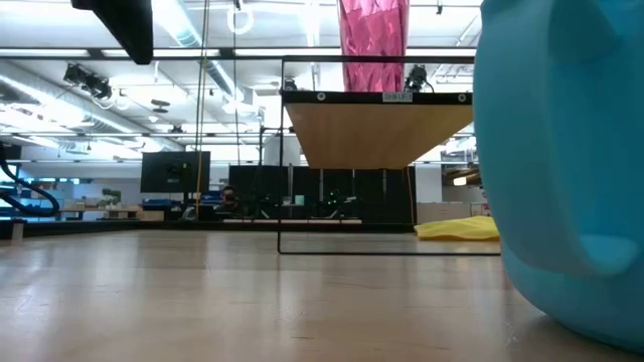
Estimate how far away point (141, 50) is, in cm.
25.8
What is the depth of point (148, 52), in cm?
26.1
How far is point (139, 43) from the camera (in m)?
0.256
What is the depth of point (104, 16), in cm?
26.1
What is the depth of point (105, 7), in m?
0.261
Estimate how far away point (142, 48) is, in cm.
25.8
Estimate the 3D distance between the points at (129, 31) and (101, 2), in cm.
4.1
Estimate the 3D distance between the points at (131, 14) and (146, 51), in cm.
2.7
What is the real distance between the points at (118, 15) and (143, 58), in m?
0.036
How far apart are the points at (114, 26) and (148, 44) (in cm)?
3.3
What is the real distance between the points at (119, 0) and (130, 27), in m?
0.018
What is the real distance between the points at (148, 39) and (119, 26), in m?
0.021
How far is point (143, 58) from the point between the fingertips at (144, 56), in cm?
0.5
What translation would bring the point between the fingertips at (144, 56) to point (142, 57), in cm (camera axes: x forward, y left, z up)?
0.4, 0.4, 0.1
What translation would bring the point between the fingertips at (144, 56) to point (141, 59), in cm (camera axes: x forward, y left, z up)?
0.4, 0.4, -0.1
